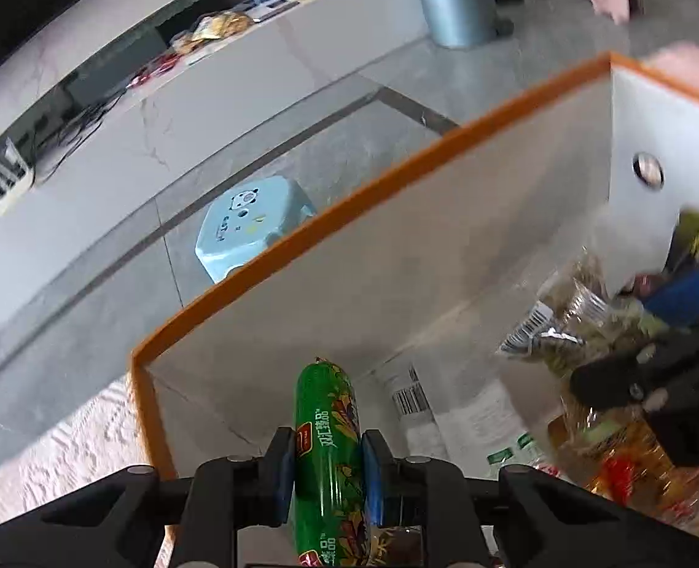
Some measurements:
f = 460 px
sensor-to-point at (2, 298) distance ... 127cm
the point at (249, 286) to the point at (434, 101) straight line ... 113cm
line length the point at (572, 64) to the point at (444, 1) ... 44cm
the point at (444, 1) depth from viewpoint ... 122cm
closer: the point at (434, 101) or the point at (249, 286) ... The point at (249, 286)
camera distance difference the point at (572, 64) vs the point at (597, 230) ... 84cm
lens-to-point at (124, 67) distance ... 135cm
